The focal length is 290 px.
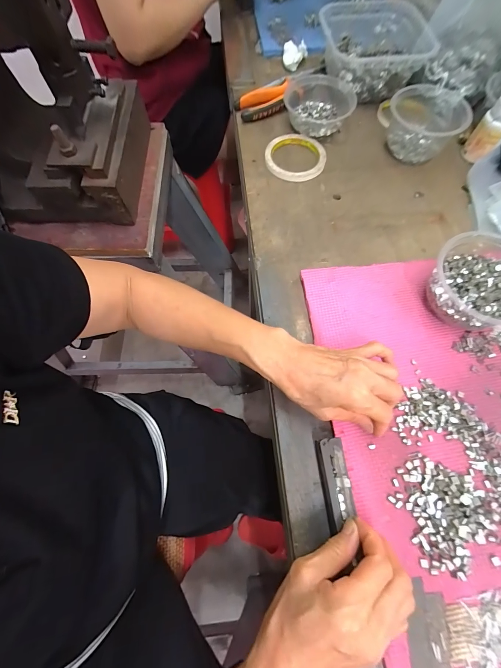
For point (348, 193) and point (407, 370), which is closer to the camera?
point (407, 370)

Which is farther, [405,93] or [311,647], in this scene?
[405,93]

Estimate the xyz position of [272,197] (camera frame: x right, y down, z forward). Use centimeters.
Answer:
(3.4, -21.5, 45.3)

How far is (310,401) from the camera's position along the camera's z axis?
0.892 feet

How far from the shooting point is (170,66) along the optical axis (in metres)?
0.65

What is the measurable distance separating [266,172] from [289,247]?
14.9 cm

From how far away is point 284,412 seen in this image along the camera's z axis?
33.3cm

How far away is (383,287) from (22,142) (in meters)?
0.53

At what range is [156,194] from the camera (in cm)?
51.1

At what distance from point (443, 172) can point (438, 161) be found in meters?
0.02

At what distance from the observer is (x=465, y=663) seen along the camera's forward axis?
24.1cm

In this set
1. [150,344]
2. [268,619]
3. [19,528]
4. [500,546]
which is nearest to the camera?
[19,528]

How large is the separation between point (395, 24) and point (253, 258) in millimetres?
537

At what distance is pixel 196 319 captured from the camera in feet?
1.00

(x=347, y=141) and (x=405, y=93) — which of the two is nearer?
(x=405, y=93)

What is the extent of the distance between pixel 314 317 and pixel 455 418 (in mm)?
185

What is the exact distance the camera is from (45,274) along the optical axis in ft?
0.75

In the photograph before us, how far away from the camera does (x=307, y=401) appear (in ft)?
0.90

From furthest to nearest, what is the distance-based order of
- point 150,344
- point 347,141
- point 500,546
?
point 150,344, point 347,141, point 500,546

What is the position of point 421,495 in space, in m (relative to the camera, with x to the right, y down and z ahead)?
(0.169, 0.159, 0.285)

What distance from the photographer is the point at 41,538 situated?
0.679ft

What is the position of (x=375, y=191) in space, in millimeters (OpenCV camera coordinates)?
(196, -223, 451)

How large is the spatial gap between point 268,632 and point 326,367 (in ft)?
0.67
